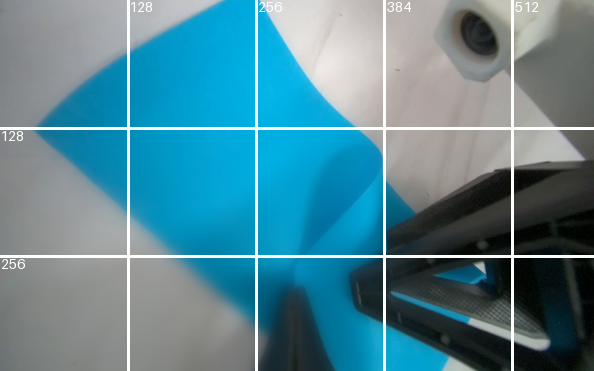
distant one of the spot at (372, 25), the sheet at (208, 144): spot at (372, 25)
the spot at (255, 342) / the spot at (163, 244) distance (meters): 0.06
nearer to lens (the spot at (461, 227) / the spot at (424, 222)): spot at (461, 227)
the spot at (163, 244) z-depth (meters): 0.08
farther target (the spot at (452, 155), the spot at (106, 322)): spot at (452, 155)
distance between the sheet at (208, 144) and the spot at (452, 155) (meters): 0.15
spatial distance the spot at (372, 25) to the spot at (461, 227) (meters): 0.12
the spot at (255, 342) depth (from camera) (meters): 0.09
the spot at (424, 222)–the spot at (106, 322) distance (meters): 0.14
